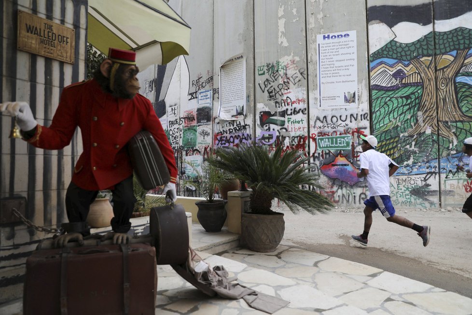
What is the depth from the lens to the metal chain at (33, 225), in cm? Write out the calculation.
Opposite edges: (11, 211), (60, 232)
Physical span parallel to the image plane ~ 39.5 cm
Span in the image = sqrt((60 - 11)**2 + (232 - 211)**2) = 53 px
Focal length ~ 310 px
Depth = focal length * physical span / span in the image = 310 * 39.5 / 53 = 231.0 cm
